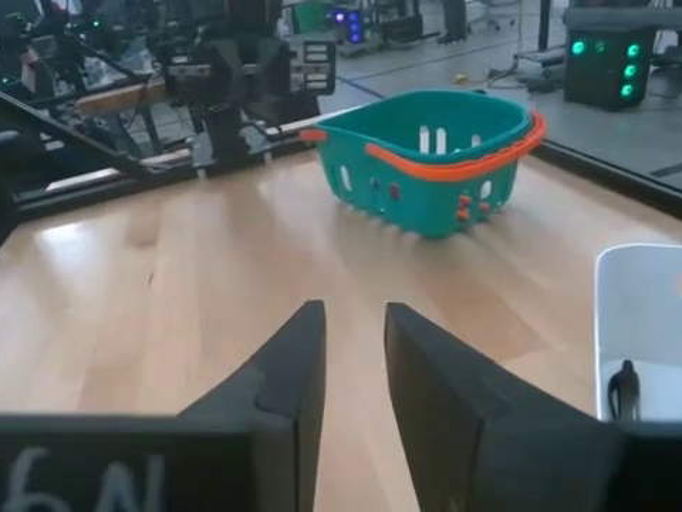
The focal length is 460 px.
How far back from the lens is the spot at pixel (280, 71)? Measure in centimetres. About 48 cm
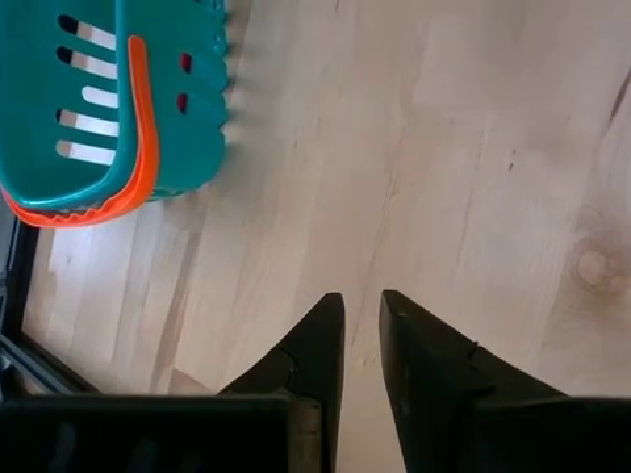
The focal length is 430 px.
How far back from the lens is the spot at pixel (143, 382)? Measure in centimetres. About 35 cm
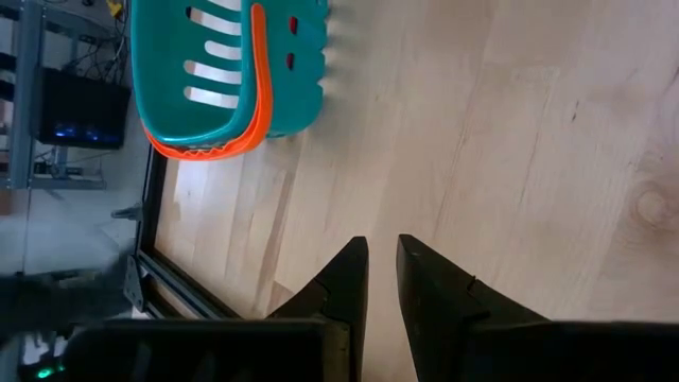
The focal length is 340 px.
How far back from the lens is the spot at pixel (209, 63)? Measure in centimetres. About 33 cm
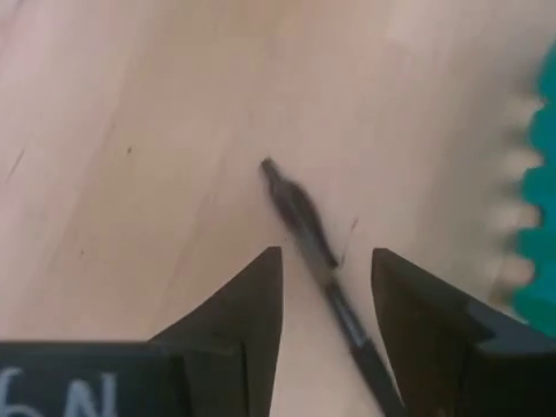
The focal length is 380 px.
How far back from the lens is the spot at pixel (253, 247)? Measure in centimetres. About 16 cm
